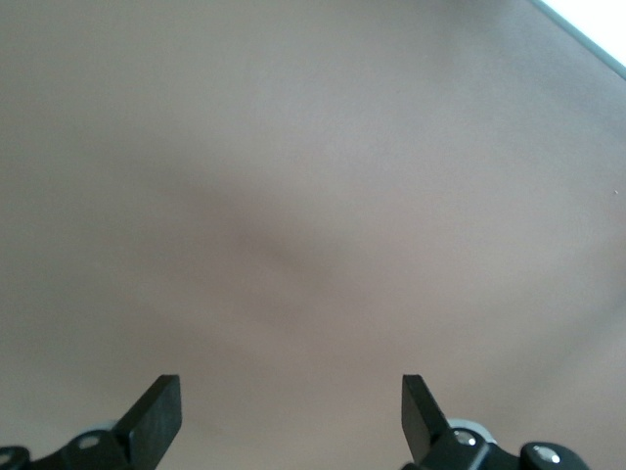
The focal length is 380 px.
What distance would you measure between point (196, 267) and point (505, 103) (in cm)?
40.3

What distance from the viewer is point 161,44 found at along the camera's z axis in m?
0.39

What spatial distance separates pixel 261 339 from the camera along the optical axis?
18.50 inches

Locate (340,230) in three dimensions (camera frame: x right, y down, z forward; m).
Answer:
(0.029, -0.010, 0.447)

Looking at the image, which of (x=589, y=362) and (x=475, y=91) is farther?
(x=589, y=362)

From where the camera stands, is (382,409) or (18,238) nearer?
(18,238)

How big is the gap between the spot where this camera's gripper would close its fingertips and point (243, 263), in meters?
0.29

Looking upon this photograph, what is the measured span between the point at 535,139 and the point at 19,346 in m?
0.66

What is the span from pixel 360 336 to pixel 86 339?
0.33m

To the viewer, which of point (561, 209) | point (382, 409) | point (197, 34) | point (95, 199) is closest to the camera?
point (197, 34)

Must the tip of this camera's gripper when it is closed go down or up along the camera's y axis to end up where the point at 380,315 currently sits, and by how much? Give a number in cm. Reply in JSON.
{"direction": "down", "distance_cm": 3.4}

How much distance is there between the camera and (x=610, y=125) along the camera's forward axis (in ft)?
1.47

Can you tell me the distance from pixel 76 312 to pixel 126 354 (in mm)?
76

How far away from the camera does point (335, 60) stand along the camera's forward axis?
1.324 feet

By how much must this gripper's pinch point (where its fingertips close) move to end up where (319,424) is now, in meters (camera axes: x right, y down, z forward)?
(0.015, 0.186, 0.341)

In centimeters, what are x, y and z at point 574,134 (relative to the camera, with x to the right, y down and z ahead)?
(30.7, -12.4, 44.5)

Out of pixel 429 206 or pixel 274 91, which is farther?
pixel 429 206

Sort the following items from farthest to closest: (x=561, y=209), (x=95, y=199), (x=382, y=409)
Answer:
(x=382, y=409) → (x=561, y=209) → (x=95, y=199)

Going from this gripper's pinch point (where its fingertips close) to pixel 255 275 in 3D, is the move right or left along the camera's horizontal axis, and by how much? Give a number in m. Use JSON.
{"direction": "left", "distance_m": 0.061}

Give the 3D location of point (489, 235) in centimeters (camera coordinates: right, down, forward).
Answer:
(21.4, -0.5, 46.5)

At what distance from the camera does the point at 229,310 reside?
0.46m

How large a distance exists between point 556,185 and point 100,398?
24.42 inches

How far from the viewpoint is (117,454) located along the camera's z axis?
0.10 metres

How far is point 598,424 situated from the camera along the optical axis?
54.7 cm

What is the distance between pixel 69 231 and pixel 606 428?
76.7 centimetres

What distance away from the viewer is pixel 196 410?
0.48 meters

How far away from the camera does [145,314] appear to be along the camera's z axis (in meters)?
0.45
